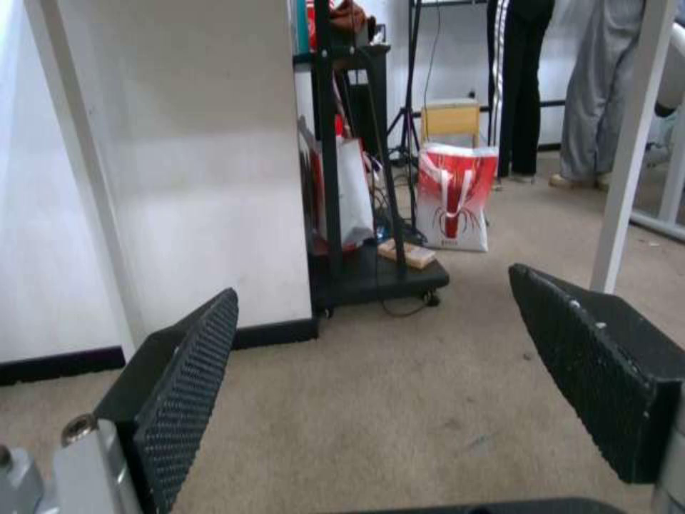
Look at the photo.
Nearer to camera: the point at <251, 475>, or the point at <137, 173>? The point at <251, 475>.
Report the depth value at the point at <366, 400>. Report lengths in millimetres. About 783 millimeters.
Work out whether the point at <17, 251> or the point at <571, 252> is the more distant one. The point at <571, 252>.
